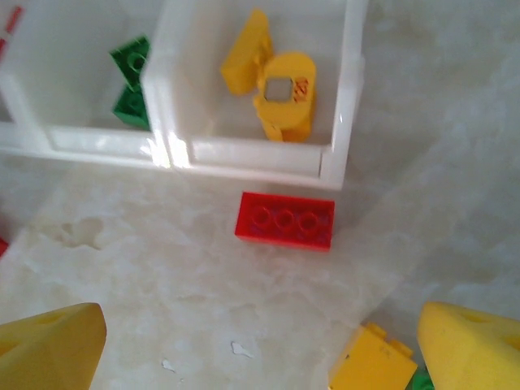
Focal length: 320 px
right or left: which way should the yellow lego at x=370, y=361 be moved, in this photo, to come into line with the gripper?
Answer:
left
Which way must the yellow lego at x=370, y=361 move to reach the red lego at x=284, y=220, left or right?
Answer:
left
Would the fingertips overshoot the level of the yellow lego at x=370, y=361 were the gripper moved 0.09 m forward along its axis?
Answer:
Yes
